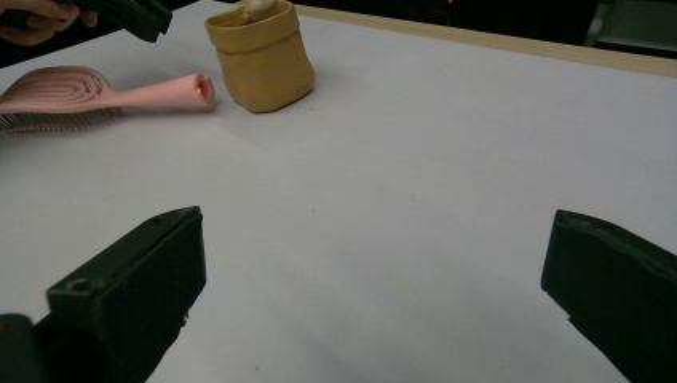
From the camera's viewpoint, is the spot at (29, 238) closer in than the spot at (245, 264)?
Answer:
No.
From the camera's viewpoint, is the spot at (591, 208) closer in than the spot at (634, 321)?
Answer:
No.
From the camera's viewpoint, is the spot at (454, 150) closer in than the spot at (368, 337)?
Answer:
No.
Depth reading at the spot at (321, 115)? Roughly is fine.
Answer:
I'd estimate 31 centimeters.
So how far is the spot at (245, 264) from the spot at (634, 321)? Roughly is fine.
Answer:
Just about 17 centimeters.
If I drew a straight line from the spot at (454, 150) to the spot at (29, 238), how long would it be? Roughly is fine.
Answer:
Somewhere around 30 centimeters.
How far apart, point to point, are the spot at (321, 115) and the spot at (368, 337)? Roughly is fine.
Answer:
It's about 20 centimeters.
